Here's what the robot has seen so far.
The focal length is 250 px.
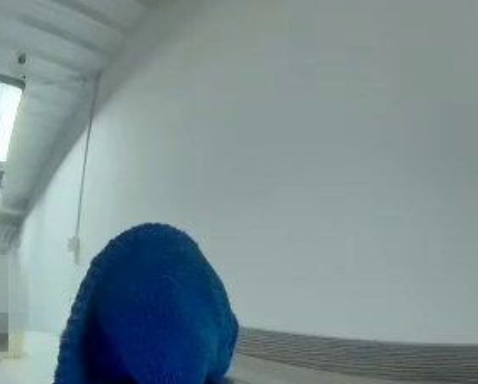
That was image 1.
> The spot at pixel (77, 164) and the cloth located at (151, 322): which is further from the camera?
The spot at pixel (77, 164)
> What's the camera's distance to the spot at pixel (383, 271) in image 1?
Around 360 mm
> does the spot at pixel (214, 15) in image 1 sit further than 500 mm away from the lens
Yes
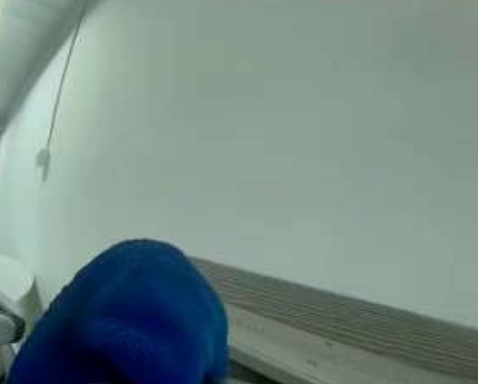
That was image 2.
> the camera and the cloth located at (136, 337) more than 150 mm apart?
No
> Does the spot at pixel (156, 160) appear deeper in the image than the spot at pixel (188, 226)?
Yes
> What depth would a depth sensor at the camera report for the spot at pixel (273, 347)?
Around 216 mm
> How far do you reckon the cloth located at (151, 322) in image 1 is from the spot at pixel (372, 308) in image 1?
Around 375 mm
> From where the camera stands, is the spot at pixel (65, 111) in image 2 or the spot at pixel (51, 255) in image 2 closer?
The spot at pixel (51, 255) in image 2
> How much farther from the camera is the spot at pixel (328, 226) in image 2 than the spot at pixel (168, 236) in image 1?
217 mm
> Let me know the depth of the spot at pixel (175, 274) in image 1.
Around 96 mm
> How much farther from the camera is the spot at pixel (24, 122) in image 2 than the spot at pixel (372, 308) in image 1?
1338 mm
